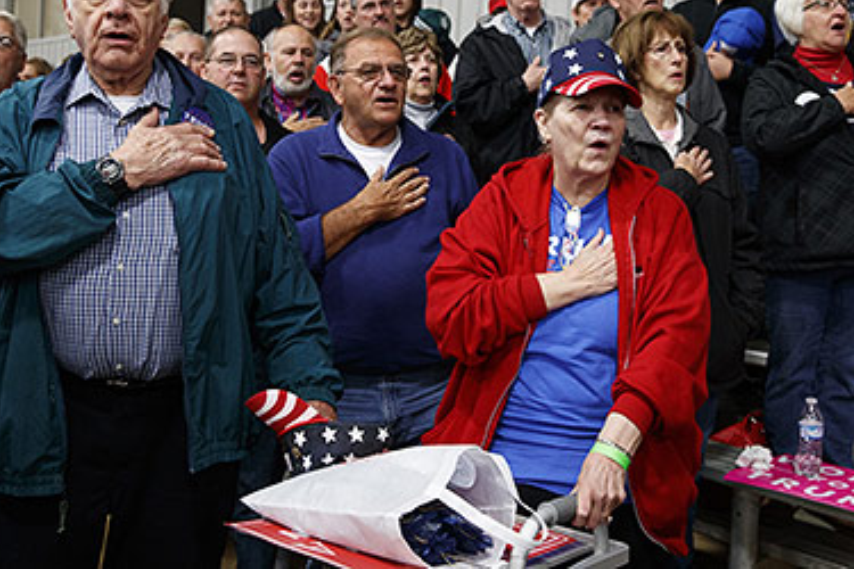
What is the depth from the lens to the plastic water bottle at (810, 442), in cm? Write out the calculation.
Opposite edges: (816, 399), (805, 477)
Actual span across the line of sight ≈ 25.3 cm
Apparent span = √((816 − 805)² + (477 − 399)²) = 79 px
Focal length ≈ 950 px
Distance = focal length × actual span ÷ apparent span = 950 × 25.3 ÷ 79 = 304.2 cm
